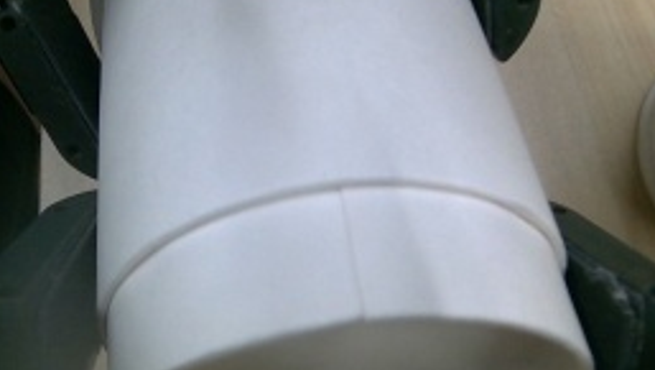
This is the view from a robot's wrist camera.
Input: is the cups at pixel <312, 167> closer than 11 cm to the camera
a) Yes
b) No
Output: a
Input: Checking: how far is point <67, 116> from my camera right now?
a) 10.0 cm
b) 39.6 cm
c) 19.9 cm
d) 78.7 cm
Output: a
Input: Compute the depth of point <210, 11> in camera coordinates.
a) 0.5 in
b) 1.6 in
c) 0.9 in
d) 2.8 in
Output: d
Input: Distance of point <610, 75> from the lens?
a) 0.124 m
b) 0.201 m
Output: b
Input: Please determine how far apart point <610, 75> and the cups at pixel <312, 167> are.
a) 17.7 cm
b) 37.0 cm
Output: a
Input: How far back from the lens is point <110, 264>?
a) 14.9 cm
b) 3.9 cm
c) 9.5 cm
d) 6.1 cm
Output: d
